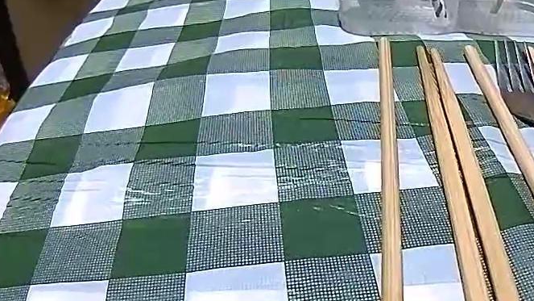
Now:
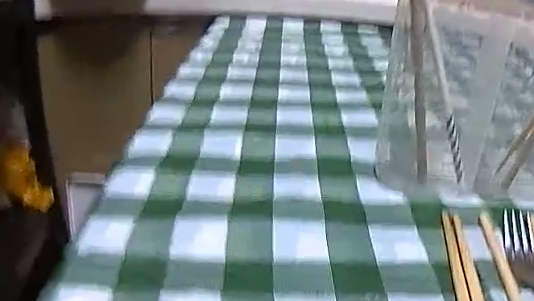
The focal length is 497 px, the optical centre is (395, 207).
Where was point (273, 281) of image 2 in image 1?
[198, 139]
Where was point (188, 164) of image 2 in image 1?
[124, 41]
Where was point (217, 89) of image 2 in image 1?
out of view
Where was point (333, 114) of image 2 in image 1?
out of view
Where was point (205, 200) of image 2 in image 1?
[135, 70]
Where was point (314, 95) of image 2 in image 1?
out of view
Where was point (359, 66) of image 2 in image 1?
out of view
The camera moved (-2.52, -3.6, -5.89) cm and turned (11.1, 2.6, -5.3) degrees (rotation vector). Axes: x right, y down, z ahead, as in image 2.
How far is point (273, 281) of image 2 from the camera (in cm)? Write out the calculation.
Same point in image 1: (198, 139)
Lens distortion: too large to triangulate
Depth ≈ 24.6 cm
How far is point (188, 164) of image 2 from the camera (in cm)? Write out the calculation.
Same point in image 1: (124, 41)
Lens distortion: too large to triangulate
Depth ≈ 32.9 cm
